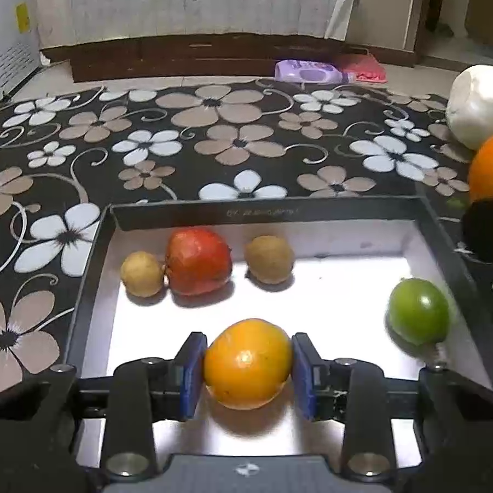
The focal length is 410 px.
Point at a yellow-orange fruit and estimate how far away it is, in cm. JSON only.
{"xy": [247, 369], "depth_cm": 13.0}
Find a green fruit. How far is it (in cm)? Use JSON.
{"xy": [418, 312], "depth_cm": 17.8}
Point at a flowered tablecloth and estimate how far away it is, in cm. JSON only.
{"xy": [140, 144], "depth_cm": 32.5}
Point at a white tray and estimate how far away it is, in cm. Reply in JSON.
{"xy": [359, 286], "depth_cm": 21.8}
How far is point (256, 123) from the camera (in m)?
0.358
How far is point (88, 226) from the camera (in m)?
0.250
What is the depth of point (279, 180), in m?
0.293
